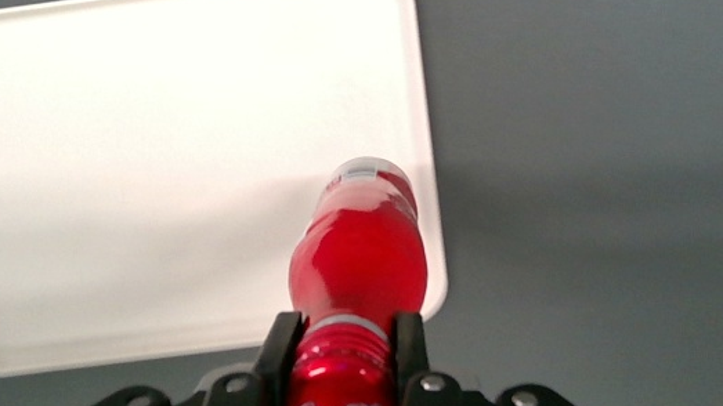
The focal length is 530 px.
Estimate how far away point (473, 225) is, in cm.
41.0
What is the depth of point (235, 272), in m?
0.411
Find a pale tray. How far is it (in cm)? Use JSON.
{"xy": [136, 160], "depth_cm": 39.3}
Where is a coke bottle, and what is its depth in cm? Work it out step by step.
Pixel: (357, 257)
Edges: (293, 306), (419, 310)
Apparent span = sqrt((419 - 293)**2 + (310 - 306)**2) = 126 px
Actual span ~ 4.2 cm
Distance from the camera = focal length * actual span / apparent span = 530 * 4.2 / 126 = 17.7 cm
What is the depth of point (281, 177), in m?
0.399
